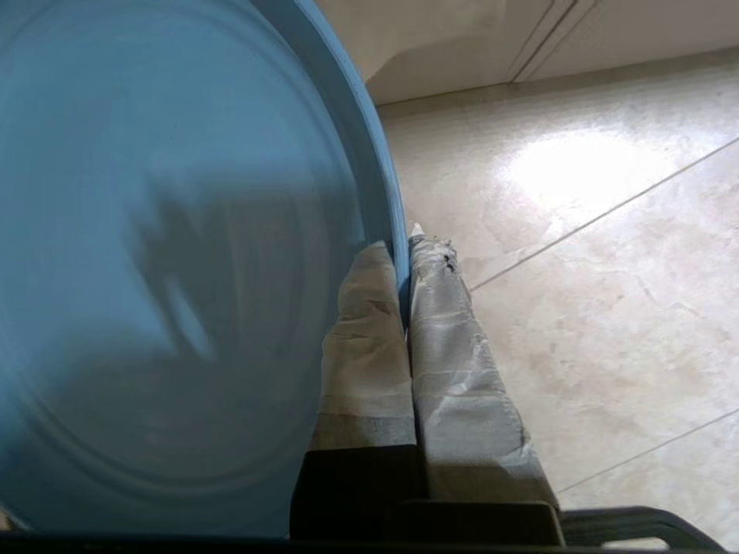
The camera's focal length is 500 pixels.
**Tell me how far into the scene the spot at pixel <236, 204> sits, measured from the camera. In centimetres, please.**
14.9 centimetres

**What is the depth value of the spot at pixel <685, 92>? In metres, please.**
0.628 metres

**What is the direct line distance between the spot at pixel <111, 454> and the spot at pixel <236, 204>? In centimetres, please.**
9.8 centimetres

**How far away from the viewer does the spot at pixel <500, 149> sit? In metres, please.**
0.668 metres

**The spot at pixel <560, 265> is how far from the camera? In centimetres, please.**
68.3 centimetres

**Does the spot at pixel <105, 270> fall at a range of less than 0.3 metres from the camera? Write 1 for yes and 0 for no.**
1

